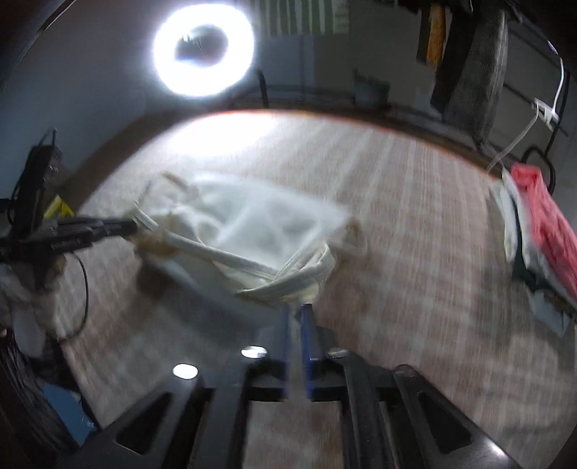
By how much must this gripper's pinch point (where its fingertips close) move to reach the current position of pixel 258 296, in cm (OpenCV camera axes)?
(-2.2, -0.5, 2.1)

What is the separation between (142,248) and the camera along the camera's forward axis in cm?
20.3

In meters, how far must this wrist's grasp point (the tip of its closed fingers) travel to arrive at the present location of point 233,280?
0.056

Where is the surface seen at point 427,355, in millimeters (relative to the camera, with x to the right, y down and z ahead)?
(118, 89, 147)

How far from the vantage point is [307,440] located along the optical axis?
117mm

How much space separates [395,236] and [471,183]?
0.235 metres

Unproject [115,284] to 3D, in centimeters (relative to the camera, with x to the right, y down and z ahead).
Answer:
(-21.3, 4.3, 21.1)

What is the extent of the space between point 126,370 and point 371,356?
0.232 meters

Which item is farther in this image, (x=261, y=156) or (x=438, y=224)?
(x=261, y=156)

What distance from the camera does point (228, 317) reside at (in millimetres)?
185

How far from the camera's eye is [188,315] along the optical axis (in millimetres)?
188

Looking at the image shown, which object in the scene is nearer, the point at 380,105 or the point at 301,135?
the point at 301,135

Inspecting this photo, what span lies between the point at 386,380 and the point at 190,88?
2.304 feet

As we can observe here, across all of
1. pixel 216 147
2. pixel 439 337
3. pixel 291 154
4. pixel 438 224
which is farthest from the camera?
pixel 216 147

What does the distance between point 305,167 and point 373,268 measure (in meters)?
0.181

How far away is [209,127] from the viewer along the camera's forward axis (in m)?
0.477

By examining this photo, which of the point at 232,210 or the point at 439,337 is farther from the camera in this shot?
the point at 232,210

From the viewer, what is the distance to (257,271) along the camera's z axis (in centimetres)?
16.1

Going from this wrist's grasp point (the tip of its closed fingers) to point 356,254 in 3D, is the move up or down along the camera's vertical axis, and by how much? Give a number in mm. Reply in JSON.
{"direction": "up", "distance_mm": 32}

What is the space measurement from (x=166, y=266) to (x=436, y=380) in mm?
266

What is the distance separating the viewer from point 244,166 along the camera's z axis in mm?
324

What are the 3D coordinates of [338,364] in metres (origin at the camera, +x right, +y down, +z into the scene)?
(0.019, 0.042, 0.073)

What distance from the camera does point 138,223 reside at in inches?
8.38

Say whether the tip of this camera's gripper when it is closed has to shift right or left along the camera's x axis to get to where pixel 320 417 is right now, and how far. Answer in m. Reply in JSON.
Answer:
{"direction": "right", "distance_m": 0.022}

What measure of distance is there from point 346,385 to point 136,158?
672mm

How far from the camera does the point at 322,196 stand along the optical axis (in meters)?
0.261

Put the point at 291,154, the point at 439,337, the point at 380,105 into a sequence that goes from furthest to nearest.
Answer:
the point at 380,105, the point at 291,154, the point at 439,337
